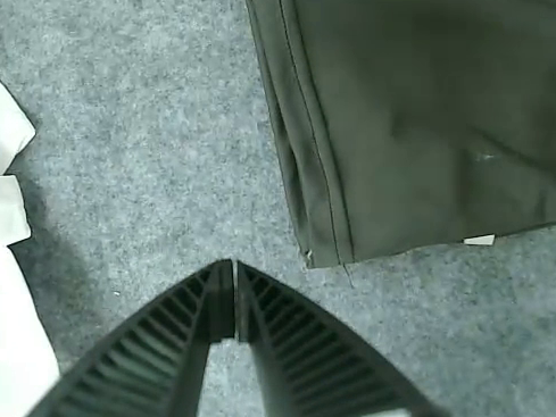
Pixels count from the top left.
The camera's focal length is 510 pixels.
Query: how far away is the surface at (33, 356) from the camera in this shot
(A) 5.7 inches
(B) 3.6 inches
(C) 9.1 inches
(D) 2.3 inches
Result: C
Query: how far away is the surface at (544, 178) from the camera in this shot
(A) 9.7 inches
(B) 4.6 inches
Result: A
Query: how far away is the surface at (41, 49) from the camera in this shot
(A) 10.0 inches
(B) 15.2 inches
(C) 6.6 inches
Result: A
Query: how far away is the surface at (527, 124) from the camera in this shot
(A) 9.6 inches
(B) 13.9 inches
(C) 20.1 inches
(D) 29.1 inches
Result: A
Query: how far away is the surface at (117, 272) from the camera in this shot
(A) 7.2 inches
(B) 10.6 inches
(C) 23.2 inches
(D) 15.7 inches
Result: B
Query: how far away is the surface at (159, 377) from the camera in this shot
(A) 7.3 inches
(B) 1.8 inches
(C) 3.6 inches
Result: C
